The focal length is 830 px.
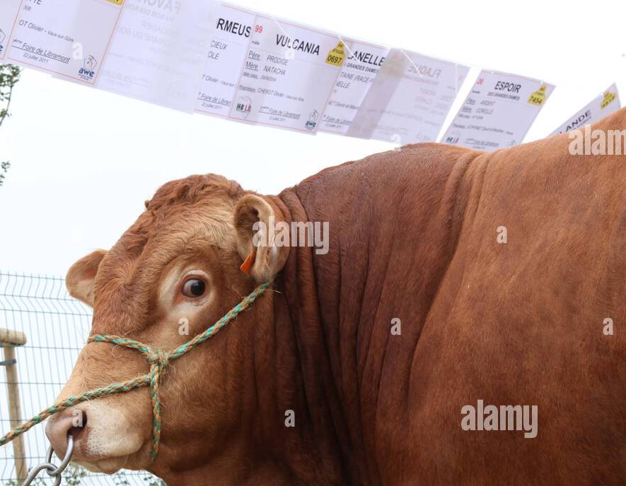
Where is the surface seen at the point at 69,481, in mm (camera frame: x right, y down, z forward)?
(-1573, 1543, 5314)

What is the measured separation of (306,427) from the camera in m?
2.99

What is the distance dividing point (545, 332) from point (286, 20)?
11.4ft

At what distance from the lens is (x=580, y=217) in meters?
2.17

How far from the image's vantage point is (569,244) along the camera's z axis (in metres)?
2.15

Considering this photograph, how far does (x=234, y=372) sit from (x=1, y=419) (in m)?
2.89

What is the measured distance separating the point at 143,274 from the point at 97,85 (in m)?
1.96

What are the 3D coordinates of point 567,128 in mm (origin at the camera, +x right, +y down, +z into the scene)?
(1893, -848, 6292)

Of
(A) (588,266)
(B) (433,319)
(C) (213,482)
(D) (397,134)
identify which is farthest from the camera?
(D) (397,134)

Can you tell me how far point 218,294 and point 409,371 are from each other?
0.78 meters

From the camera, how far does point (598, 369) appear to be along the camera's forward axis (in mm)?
1985

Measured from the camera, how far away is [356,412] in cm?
287

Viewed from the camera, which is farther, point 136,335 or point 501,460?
point 136,335

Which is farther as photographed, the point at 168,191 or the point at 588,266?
the point at 168,191

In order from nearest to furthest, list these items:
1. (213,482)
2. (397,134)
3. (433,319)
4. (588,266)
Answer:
(588,266) → (433,319) → (213,482) → (397,134)

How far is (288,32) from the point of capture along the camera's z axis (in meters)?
5.16

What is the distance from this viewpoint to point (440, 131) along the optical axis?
6.15 m

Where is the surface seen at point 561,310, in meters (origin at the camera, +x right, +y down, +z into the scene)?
(0.62, 0.17, 2.09)

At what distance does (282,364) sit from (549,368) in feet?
3.69

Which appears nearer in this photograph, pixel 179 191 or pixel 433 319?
pixel 433 319

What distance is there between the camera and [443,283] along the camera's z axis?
2.55 m

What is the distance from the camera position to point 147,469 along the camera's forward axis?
2.88 meters

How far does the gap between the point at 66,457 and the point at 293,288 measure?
0.97 meters
